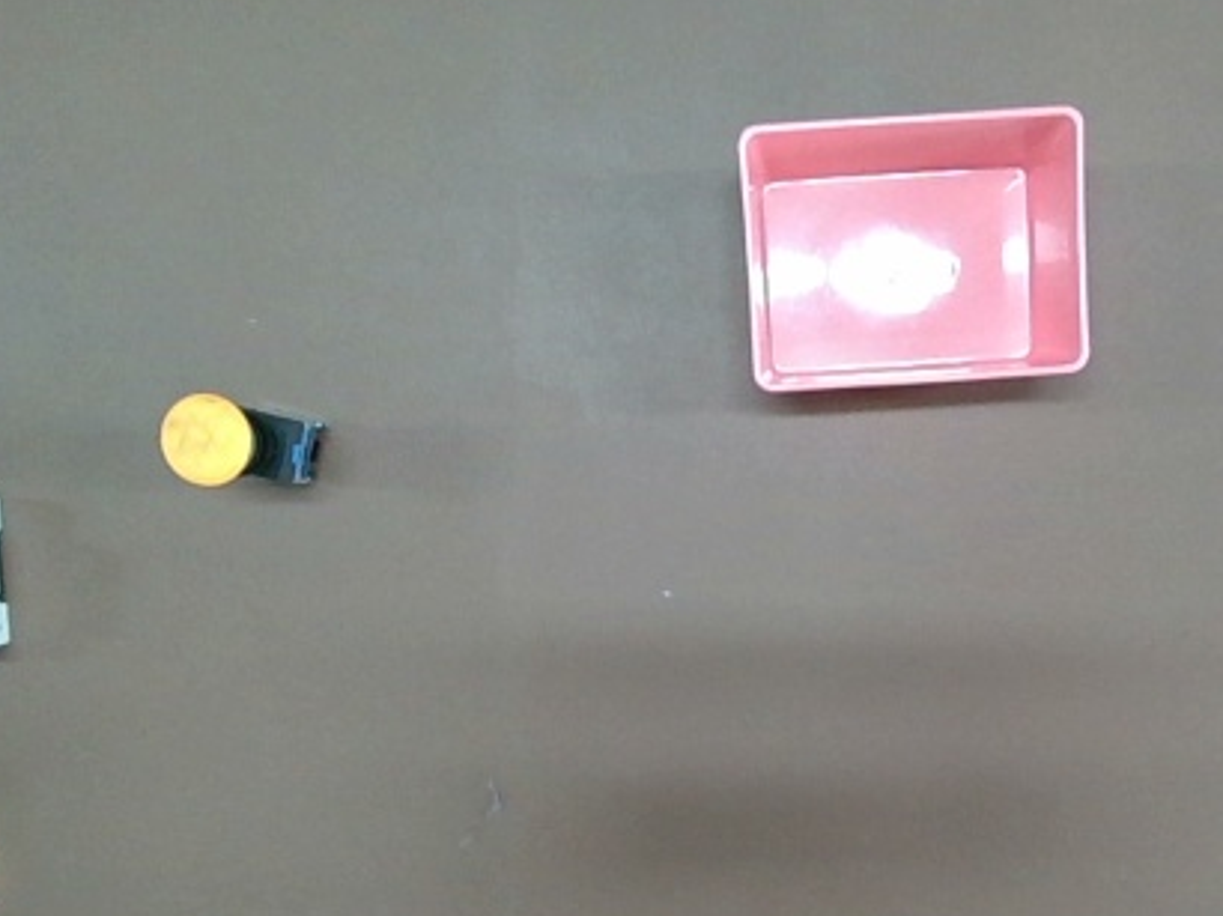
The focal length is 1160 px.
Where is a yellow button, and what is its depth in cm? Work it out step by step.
Pixel: (204, 434)
Opposite edges: (162, 440), (255, 440)
Size in the image = 255 - 162 = 93 px
Real size ~ 3.9 cm
Distance = focal length * real size / size in the image = 1160 * 3.9 / 93 = 48.6 cm
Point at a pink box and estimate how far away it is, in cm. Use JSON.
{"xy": [920, 246], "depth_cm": 55.1}
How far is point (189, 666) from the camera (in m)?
0.581
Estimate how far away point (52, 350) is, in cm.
55.4
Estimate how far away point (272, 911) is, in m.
0.603
